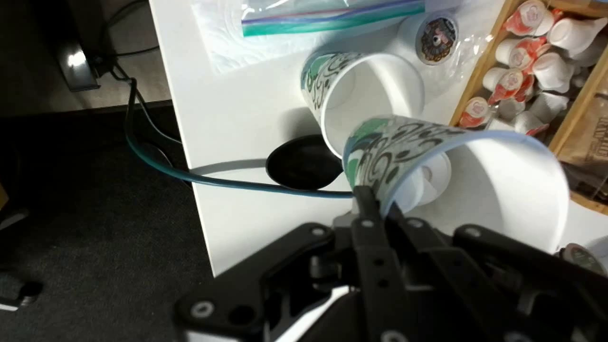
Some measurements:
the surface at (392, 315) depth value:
74 mm
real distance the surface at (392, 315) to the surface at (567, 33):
413 mm
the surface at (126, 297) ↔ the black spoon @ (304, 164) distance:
1579 mm
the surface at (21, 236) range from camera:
1314 mm
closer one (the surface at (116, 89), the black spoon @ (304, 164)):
the black spoon @ (304, 164)
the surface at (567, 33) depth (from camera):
356 mm
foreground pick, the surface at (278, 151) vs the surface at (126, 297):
the surface at (278, 151)
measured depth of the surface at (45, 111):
1130 mm
